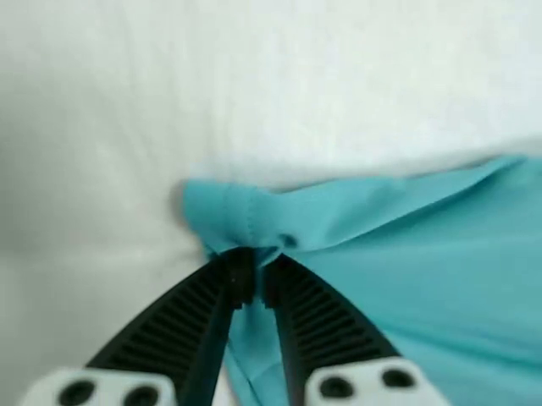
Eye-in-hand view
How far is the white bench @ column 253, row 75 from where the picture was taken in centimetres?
Approximately 9.3 cm
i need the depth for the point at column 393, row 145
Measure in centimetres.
Approximately 10.4 cm
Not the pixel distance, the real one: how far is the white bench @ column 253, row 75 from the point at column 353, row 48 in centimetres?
Approximately 2.4 cm
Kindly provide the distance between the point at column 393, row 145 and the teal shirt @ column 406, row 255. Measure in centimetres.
Approximately 4.7 cm
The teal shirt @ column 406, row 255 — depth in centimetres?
Approximately 13.4 cm
